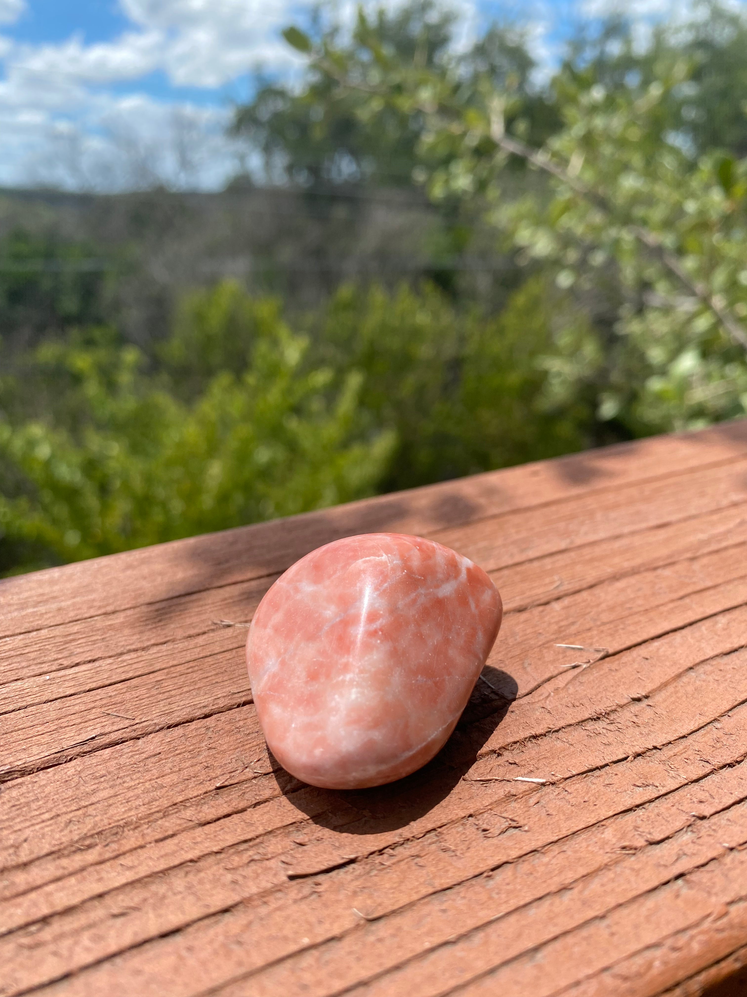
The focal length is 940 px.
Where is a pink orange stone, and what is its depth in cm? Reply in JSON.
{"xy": [369, 657], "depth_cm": 12.1}
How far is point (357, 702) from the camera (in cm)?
11.7
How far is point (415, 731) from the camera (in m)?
0.117
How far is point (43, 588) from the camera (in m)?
0.156
